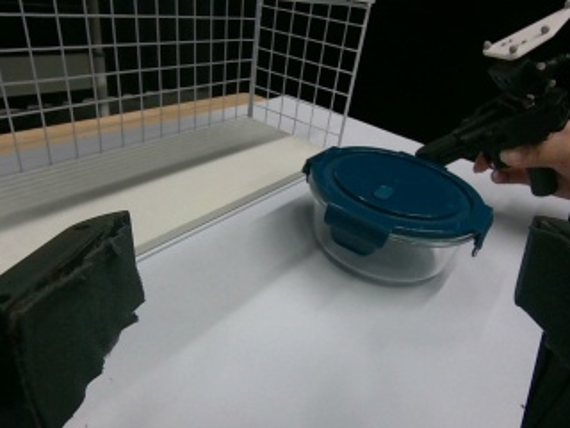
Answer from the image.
Compute the norm of the vector from point column 300, row 257 to point column 554, row 214. Give it in meters. A rough figure will do.
0.35m
If I'm looking through this camera, how far away is point column 554, row 214? Give it in meters. A rough figure will do.
0.47m
From this vantage point, how far off is point column 79, row 129? Give it in meters. A rough figure will do.
0.46m
Depth of point column 300, row 257 from the viewer? Give it in meters. A rough figure will do.
0.33m
Quick one: depth of point column 398, row 118? Give it in meters. A rough figure will do.
0.75m
Where along the depth axis is point column 421, row 218, counting from the camera? Give it in meters. A rough figure will do.
0.29m
Tell me if point column 310, row 173 is beyond 0.1m from the camera. (yes/no)
Yes
